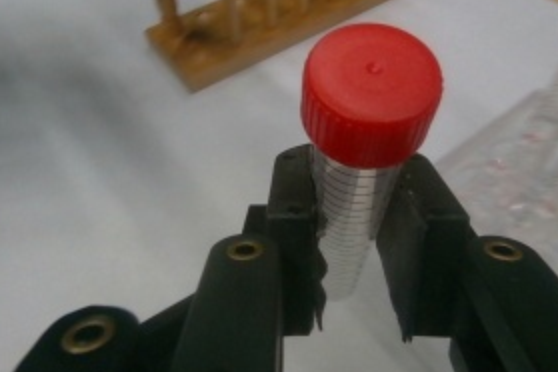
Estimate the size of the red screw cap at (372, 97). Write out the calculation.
Actual size ~ 1.9 cm
Opposite edges: (372, 25), (372, 167)
Size in the image = 167 - 25 = 142 px
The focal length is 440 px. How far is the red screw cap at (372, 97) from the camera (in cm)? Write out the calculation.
Depth = focal length * actual size / size in the image = 440 * 1.9 / 142 = 5.9 cm
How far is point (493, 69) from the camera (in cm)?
31.9
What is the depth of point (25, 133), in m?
0.28
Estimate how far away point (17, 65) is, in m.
0.32
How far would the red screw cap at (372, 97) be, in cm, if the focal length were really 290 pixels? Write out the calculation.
Depth = focal length * actual size / size in the image = 290 * 1.9 / 142 = 3.9 cm
